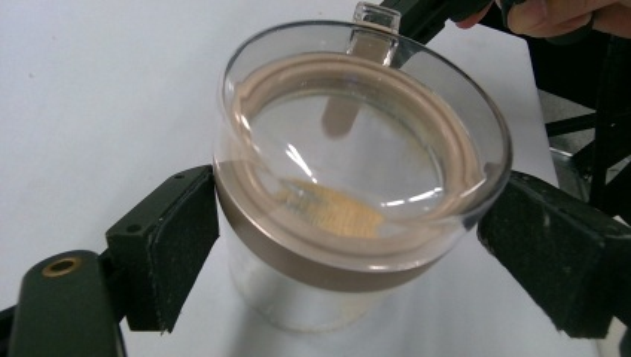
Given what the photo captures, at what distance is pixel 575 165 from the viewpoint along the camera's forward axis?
1162 millimetres

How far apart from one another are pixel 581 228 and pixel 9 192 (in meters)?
0.23

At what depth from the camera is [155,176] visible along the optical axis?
0.18m

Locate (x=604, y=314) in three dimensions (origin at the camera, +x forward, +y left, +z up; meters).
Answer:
(0.068, -0.061, -0.029)

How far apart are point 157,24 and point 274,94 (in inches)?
8.62

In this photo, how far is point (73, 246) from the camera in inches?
5.94

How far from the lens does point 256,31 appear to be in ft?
0.87

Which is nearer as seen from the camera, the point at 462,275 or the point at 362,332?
the point at 362,332

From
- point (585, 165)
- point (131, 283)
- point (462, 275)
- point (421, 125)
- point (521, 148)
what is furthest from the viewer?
point (585, 165)

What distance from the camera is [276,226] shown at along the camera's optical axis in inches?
2.60

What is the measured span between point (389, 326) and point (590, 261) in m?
0.11

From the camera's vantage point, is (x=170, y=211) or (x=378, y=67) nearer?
(x=170, y=211)

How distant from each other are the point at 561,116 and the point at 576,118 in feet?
0.55

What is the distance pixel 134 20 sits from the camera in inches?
9.79

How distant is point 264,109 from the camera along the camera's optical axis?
88 mm

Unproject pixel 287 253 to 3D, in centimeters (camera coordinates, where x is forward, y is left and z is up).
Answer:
(6.5, 0.6, -1.5)

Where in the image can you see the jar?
[357, 186]

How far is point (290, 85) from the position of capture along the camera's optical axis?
0.09m
